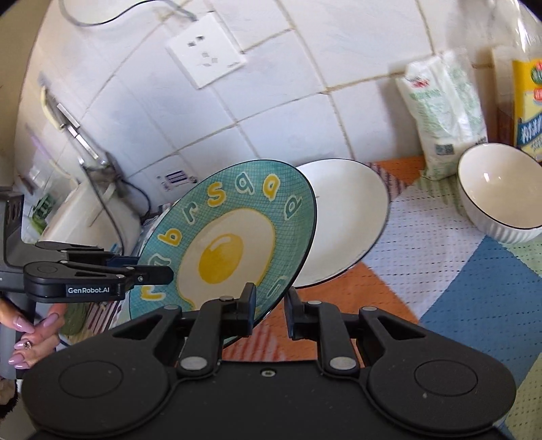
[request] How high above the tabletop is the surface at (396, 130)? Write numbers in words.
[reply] five centimetres
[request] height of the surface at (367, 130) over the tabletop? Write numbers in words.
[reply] five centimetres
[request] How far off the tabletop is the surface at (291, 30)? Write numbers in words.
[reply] twenty-two centimetres
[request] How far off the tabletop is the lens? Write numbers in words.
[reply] twenty-four centimetres
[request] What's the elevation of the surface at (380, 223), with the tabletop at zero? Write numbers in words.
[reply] three centimetres
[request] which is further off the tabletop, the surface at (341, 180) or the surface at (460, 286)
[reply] the surface at (341, 180)
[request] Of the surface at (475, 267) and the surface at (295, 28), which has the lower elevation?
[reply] the surface at (475, 267)
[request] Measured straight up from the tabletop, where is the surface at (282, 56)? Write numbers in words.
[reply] nineteen centimetres
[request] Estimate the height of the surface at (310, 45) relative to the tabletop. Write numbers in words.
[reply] nineteen centimetres
